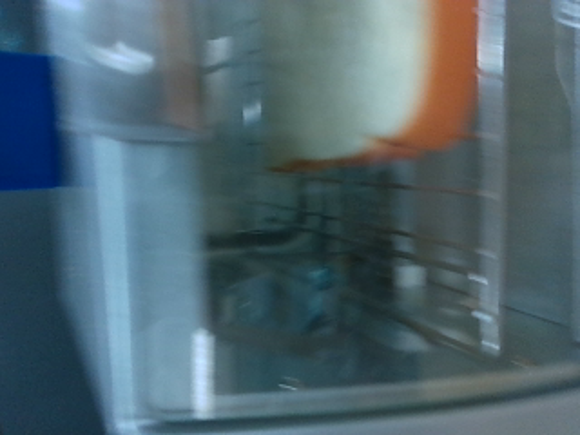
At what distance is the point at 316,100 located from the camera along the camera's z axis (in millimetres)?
225

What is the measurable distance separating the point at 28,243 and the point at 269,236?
271mm

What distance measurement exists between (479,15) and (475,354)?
11.1 centimetres

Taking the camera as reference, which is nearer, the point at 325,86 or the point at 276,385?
the point at 276,385

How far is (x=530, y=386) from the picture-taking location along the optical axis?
0.595 ft

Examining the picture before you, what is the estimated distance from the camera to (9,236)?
515mm

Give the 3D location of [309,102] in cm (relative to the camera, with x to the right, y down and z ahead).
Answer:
(0.4, -4.7, 23.0)

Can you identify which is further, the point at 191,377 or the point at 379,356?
the point at 379,356

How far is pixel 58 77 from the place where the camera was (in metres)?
0.203

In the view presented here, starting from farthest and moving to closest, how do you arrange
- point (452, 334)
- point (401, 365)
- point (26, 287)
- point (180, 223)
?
point (26, 287), point (452, 334), point (401, 365), point (180, 223)

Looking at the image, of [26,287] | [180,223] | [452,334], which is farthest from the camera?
[26,287]

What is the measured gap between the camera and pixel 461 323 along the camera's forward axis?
8.77 inches

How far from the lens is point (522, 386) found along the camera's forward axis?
0.180m

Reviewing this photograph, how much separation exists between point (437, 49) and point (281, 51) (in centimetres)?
9.7

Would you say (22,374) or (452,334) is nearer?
(452,334)

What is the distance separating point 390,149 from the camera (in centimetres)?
19.1

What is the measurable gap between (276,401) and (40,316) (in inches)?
17.71

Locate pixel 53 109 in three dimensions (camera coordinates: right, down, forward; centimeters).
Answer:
(-9.1, -3.9, 20.6)

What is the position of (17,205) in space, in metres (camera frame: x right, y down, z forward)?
(-0.259, -0.010, 0.512)

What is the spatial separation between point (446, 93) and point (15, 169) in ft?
0.493

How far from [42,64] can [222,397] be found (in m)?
0.136

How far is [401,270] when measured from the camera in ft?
0.964

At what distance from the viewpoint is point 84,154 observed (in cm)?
16.6
